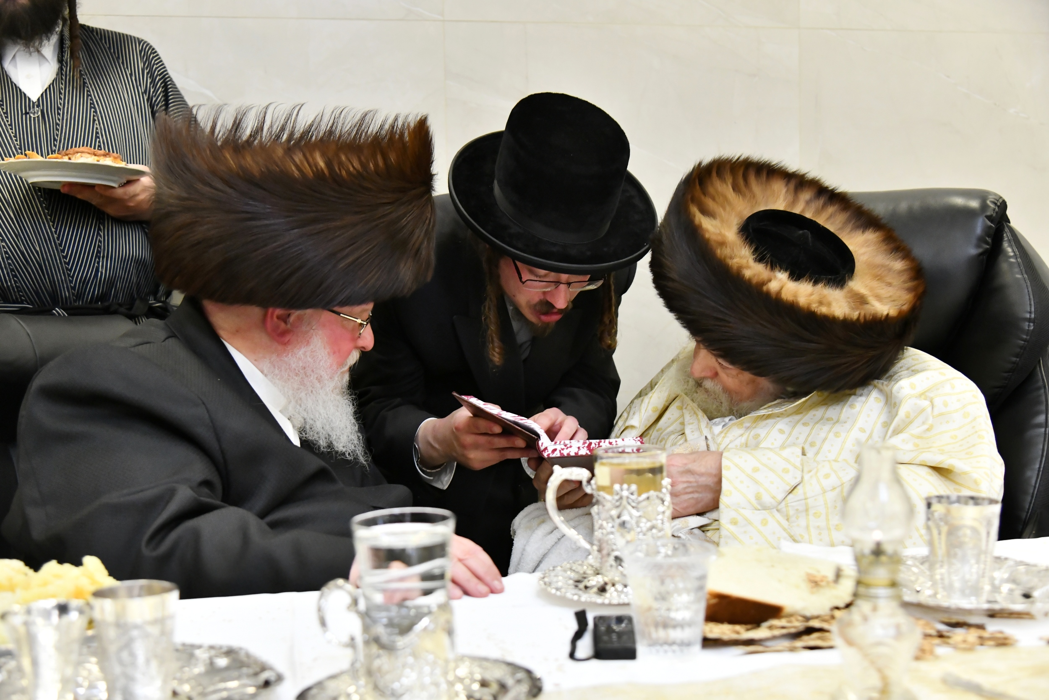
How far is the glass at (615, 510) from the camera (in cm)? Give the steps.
Opposite edges: (623, 444), (623, 584)
True size ≈ 14.2 cm
Size in the image = 584 - 444 = 140 px
Focal length ≈ 1340 px
Distance = focal length · true size / size in the image = 1340 · 14.2 / 140 = 135.9 cm
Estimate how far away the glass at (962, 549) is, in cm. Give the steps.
Opposite edges: (961, 494), (961, 604)
True size ≈ 10.3 cm
Size in the image = 604 - 494 = 110 px
Distance = focal length · true size / size in the image = 1340 · 10.3 / 110 = 125.5 cm
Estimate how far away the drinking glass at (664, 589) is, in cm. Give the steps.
Opposite edges: (669, 537), (669, 653)
True size ≈ 9.9 cm
Size in the image = 653 - 537 = 116 px
Distance = focal length · true size / size in the image = 1340 · 9.9 / 116 = 114.4 cm
